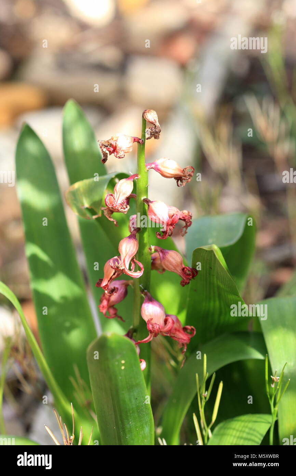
Operator: Could you check which is nearer to the camera, the dried brown flower bud at (x=154, y=123) or the broad green leaf at (x=52, y=265)?
Robot: The dried brown flower bud
Operator: In three-dimensional space, how far apart are the surface at (x=115, y=231) and the broad green leaf at (x=52, y=265)?
Robot: 6.4 centimetres
Operator: Checking: how far is the green flower stem from my camera right now?
Robot: 37.0 centimetres
